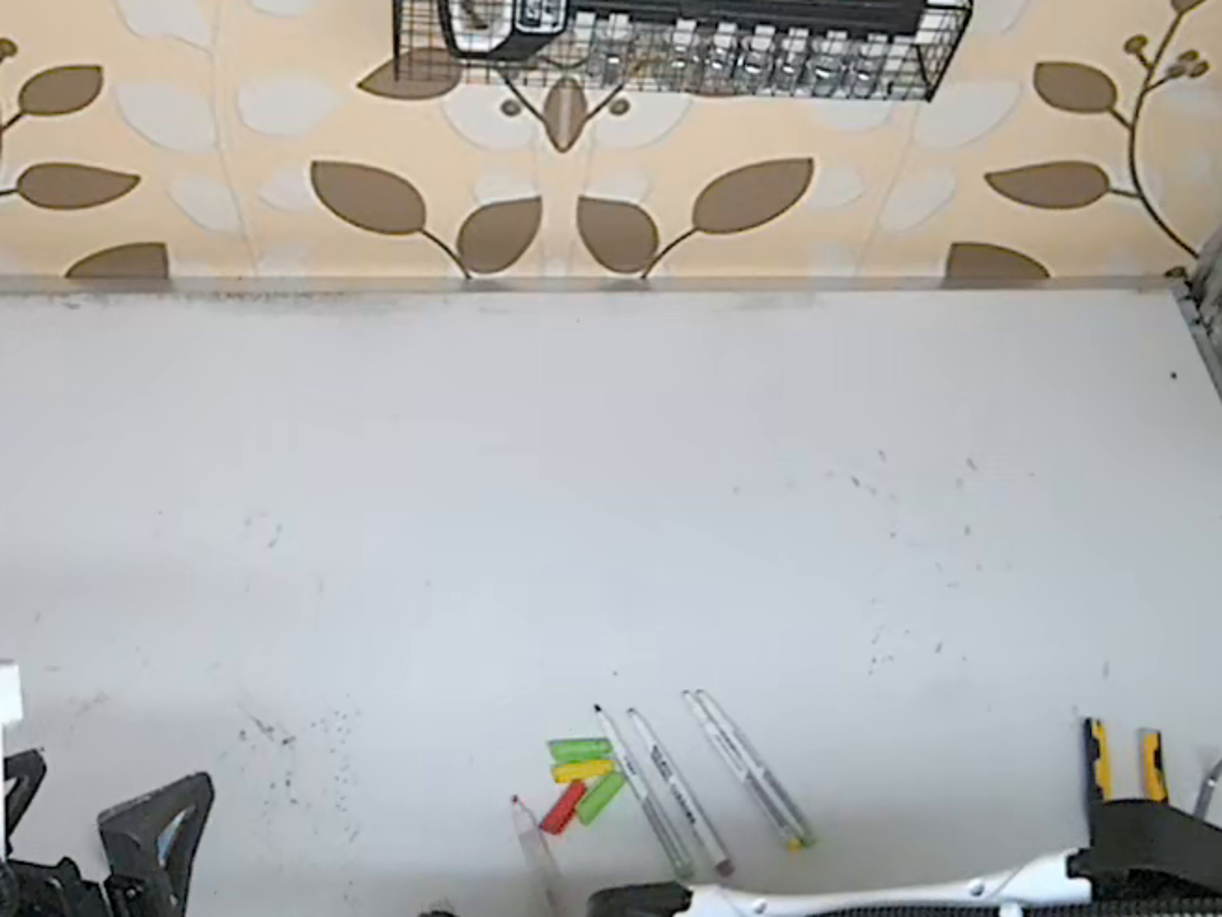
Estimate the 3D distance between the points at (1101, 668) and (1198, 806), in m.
0.11
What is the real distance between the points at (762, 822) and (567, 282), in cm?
55.4
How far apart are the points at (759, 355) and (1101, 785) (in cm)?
45.6
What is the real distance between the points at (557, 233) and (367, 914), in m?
0.62
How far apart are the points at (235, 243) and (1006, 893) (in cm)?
93.2
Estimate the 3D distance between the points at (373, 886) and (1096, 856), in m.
0.52
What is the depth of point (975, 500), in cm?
109.5
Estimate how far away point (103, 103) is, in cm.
112.9
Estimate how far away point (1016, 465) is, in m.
1.11
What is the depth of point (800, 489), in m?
1.09
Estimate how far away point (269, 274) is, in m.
1.28
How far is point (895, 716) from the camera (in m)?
0.97
